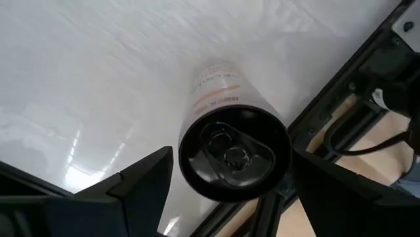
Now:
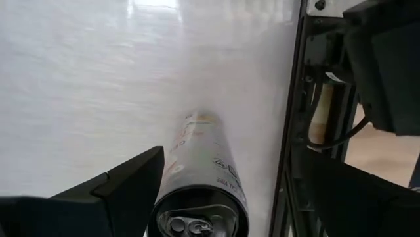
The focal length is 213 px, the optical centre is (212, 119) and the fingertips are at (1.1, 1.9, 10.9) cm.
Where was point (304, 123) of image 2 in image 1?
[320, 122]
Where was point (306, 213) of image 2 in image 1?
[279, 198]
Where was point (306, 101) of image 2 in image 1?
[334, 104]
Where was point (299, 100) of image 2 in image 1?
[329, 101]
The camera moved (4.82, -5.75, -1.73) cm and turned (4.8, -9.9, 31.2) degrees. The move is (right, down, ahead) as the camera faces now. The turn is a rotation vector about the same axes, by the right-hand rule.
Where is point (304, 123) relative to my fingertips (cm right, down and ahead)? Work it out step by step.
Match in image 1: (320, 122)
Lens distortion: small
Corrected for the turn = (320, 122) rotated by (-4.8, 9.9, -31.2) degrees = (357, 68)
Shift in y = 68 - 123 = -55 px
Pixels from centre = 68 - 119 = -51 px
Depth = (focal length × move down - pixels from centre × move ahead) / shift = (213 × (-5.75) - (-51) × (-1.73)) / (-55) = (-1224.75 - 88.23) / (-55) = -1312.98 / (-55) = 23.9 cm
Right of the camera = (x - centre x) × depth / focal length = (304 - 212) × 23.9 / 213 = 10.3 cm
Down from the camera = (y - centre y) × depth / focal length = (123 - 119) × 23.9 / 213 = 0.4 cm
From the fingertips = (right, down, depth) - fingertips = (10.3, 0.4, 23.9) - (1.1, 1.9, 10.9) = (9.2, -1.5, 13.0) cm
Between the fingers? no
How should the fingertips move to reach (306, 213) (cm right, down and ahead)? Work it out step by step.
Match in image 1: (279, 198)
Lens distortion: small
Corrected for the turn = (279, 198) rotated by (-4.8, 9.9, -31.2) degrees = (365, 163)
Shift in x = 365 - 306 = 59 px
Pixels from centre = 365 - 212 = 153 px
Depth = (focal length × move right - pixels from centre × move ahead) / shift = (213 × 4.82 - 153 × (-1.73)) / 59 = (1026.66 - (-264.69)) / 59 = 1291.35 / 59 = 21.9 cm
Right of the camera = (x - centre x) × depth / focal length = (306 - 212) × 21.9 / 213 = 9.7 cm
Down from the camera = (y - centre y) × depth / focal length = (213 - 119) × 21.9 / 213 = 9.7 cm
From the fingertips = (right, down, depth) - fingertips = (9.7, 9.7, 21.9) - (1.1, 1.9, 10.9) = (8.6, 7.8, 11.0) cm
Between the fingers? no
